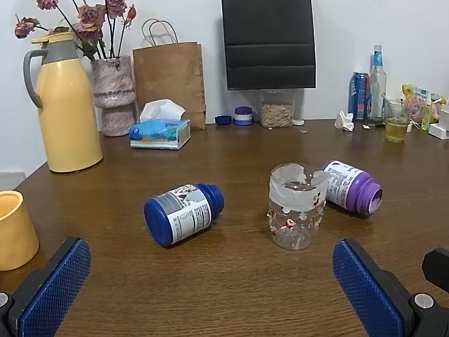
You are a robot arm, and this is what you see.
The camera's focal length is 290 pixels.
[request] If the gripper fingers can only open to 4 cm, is the blue bottle at pixel (183, 214) narrow enough to fit between them?
[reply] Nope
[request] is the blue bottle at pixel (183, 214) left or right of the yellow thermos in this picture?
[reply] right
[request] If the purple bottle at pixel (351, 188) were picked up and set down at the blue bottle at pixel (183, 214), which way would it have moved across the image: left or right?
[reply] left
[request] Moving the blue bottle at pixel (183, 214) so it sits at the yellow thermos: farther from the camera, or closer to the camera?
[reply] farther
[request] With respect to the camera, is the yellow thermos moved farther or closer when it's brought to the purple bottle at pixel (351, 188)?
[reply] closer
